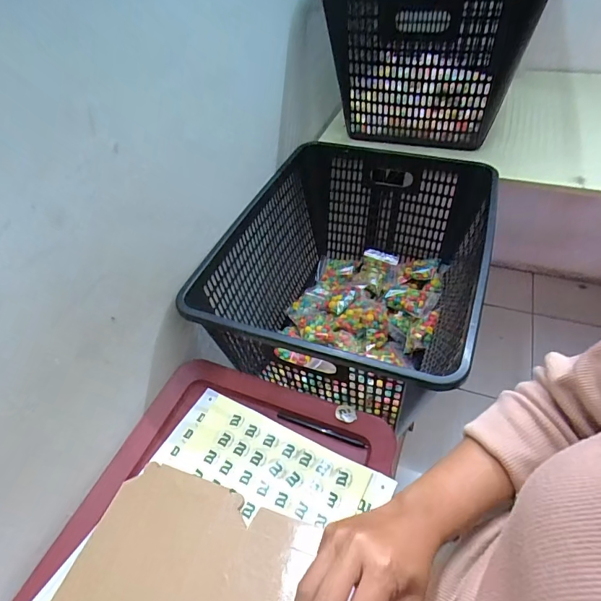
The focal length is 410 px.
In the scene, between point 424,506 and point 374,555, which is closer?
point 374,555

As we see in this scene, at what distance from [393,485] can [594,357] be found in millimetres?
316

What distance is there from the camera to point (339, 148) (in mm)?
928

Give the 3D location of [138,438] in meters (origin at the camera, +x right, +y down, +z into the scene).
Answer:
(-0.239, 0.204, 0.605)

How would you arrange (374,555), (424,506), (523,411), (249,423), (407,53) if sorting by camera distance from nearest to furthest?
(374,555)
(424,506)
(523,411)
(249,423)
(407,53)

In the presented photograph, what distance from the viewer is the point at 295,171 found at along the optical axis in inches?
35.63

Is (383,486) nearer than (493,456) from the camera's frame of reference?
No

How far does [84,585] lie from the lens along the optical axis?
0.500 m

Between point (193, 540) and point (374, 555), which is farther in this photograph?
point (193, 540)

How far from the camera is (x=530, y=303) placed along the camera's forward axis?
71.53 inches

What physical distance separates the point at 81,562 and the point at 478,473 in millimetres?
498

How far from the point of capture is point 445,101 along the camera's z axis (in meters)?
0.853

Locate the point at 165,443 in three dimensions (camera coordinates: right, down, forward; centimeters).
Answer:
(-20.1, 21.3, 61.5)

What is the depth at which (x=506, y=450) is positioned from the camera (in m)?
0.327

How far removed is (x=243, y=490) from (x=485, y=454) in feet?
1.131

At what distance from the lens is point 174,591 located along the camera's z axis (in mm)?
489

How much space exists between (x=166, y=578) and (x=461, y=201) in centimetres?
86.4

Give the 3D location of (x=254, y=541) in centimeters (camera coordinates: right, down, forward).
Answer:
(-5.7, 29.8, 50.9)

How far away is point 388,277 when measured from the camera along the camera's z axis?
99.3cm

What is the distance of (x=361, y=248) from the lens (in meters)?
1.080

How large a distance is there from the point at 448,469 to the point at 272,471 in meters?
0.303

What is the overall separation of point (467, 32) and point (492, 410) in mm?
724

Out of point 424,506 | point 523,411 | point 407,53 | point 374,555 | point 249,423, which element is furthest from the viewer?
point 407,53
